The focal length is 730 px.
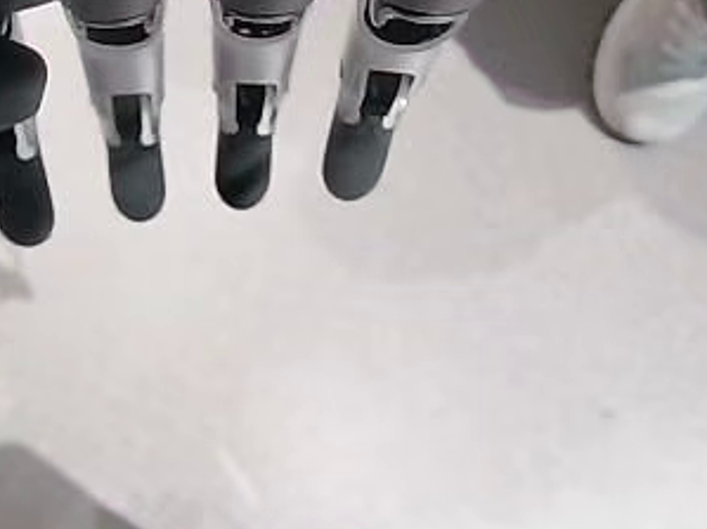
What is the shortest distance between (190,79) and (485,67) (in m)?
0.248

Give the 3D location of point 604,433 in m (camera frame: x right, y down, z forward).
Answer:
(0.175, 0.124, 0.575)

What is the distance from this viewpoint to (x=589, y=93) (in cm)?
65.4

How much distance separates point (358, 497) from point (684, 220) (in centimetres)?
32.3

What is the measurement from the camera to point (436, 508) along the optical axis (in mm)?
553

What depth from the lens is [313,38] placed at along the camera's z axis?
65.8cm

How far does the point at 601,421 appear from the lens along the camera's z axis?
577 millimetres

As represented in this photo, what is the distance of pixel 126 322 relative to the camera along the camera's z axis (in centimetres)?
57.6

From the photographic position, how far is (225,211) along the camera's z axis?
60.9 centimetres

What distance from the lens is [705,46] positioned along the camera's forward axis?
22.46 inches

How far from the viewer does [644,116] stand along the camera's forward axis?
0.632 m

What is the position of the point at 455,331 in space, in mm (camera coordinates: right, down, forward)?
(75, 53, 592)

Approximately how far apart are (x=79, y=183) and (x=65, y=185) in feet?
0.041

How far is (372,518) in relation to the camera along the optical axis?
549 millimetres

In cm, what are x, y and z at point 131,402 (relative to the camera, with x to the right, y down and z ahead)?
(-17.5, 11.1, 55.9)

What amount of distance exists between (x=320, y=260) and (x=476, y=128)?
0.167m

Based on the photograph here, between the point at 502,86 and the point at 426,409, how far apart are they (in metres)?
0.275

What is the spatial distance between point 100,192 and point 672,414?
470mm
